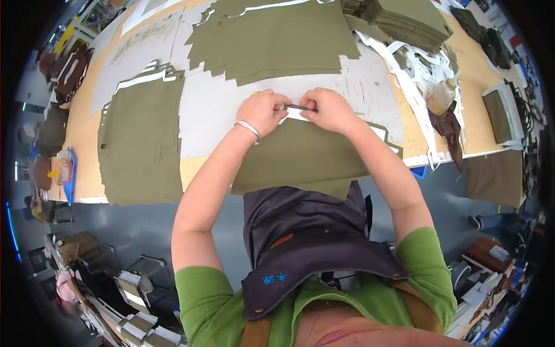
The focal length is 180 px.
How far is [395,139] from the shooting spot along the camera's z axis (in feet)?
1.133

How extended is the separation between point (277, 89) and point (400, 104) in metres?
0.308

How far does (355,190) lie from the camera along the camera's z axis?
49.6 cm

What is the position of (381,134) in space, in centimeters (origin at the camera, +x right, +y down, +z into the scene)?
(22.8, -8.0, 34.5)

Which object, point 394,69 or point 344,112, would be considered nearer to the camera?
point 344,112

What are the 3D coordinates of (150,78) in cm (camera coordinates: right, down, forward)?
(-39.0, -27.9, 38.0)

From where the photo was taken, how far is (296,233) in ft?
1.382

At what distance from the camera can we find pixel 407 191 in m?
0.243

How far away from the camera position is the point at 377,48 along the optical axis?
0.339m

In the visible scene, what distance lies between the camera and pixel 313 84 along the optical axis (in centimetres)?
36.7

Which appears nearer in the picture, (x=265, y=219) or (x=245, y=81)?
(x=245, y=81)

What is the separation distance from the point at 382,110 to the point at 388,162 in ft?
0.540

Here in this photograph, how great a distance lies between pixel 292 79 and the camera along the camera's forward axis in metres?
0.371

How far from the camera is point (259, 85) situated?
0.373 metres

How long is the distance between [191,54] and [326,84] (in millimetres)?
381

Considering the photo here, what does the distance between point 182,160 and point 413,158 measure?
0.556 metres

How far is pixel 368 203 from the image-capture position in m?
0.501

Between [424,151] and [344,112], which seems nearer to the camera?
[344,112]

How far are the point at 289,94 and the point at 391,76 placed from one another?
0.931 ft

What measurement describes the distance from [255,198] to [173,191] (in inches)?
9.00

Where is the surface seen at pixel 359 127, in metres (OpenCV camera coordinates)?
(0.135, -0.071, 0.273)
